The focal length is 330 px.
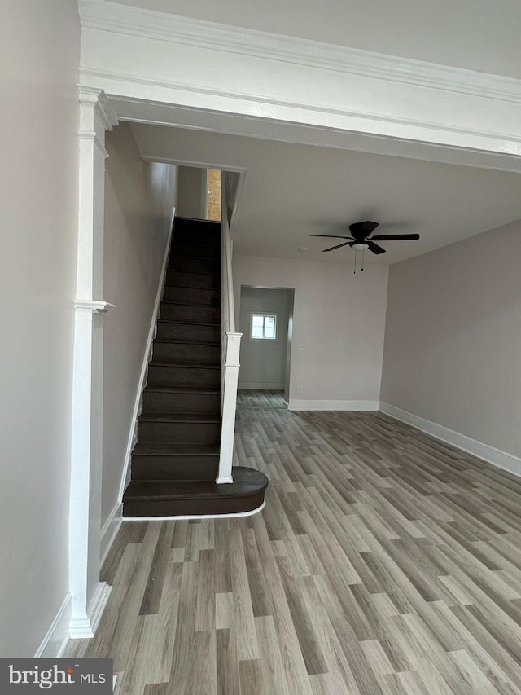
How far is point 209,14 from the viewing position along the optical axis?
1.36 m

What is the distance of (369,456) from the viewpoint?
154 inches

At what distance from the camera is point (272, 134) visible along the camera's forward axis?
5.39ft

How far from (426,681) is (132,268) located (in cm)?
285

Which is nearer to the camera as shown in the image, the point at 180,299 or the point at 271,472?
the point at 271,472

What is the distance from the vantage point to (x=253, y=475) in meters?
2.86

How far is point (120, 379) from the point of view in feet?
7.78

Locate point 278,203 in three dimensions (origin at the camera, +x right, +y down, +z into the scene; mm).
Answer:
(191, -1503, 3477)

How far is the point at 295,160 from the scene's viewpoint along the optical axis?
102 inches

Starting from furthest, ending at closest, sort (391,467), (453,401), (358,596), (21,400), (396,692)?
(453,401), (391,467), (358,596), (396,692), (21,400)

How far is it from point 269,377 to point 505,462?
5.00m

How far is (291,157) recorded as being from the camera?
255 centimetres

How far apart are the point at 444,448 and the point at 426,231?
9.13 ft

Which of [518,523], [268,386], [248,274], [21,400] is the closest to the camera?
[21,400]

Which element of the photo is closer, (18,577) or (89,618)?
(18,577)

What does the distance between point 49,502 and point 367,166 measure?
2.94 m

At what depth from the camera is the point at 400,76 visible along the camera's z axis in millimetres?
1563

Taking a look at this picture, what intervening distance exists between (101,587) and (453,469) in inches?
138

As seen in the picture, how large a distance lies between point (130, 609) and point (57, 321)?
4.80 feet

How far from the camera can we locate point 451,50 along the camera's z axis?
4.87ft

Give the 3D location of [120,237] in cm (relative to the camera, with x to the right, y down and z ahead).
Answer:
(-91, -71, 216)

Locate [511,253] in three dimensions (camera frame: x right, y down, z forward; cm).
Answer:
(284, -106, 377)

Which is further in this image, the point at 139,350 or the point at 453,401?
the point at 453,401
